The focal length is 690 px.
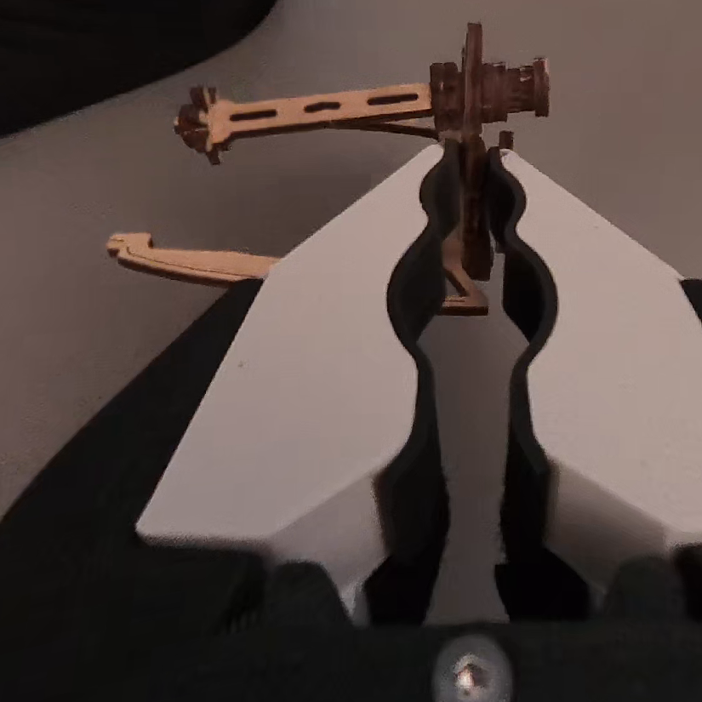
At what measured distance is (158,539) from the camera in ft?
0.24

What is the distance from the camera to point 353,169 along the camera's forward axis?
0.764 ft

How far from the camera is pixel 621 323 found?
0.08 m

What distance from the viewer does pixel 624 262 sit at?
0.09 m

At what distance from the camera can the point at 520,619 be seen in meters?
0.16

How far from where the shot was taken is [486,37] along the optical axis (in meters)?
0.24

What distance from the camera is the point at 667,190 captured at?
7.44 inches

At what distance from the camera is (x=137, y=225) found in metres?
0.25
